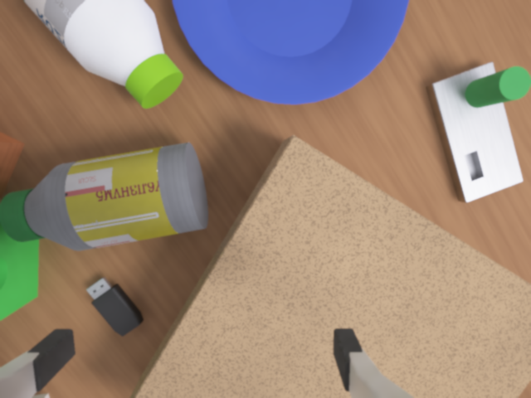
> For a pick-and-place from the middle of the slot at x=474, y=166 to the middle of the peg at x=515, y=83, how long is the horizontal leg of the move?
~4.7 centimetres.
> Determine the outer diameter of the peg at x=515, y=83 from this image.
~1.8 centimetres.
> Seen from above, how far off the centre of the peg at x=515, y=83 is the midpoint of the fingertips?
~20.3 centimetres.
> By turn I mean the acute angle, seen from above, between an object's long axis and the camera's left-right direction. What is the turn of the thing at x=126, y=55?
~50 deg.
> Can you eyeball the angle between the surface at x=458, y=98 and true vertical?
~90 deg.
